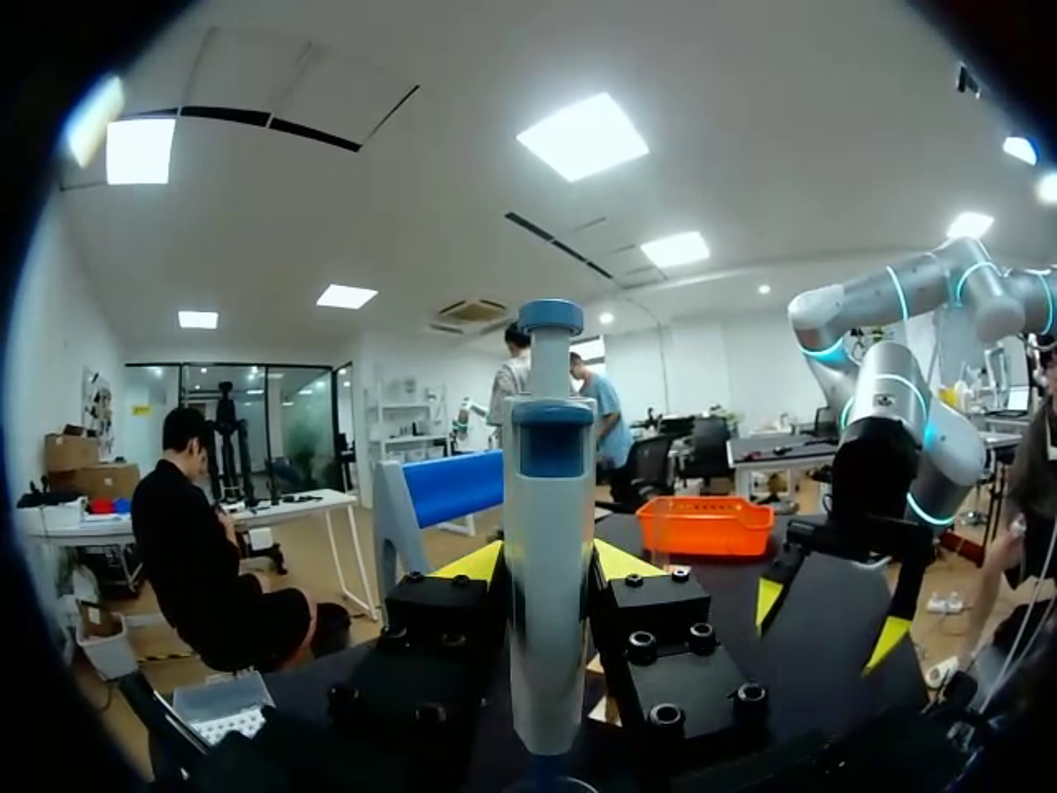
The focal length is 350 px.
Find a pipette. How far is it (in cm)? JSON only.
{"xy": [549, 547], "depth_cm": 7.1}
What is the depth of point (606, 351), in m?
6.049
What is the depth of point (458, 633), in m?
0.064
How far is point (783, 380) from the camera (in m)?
4.388
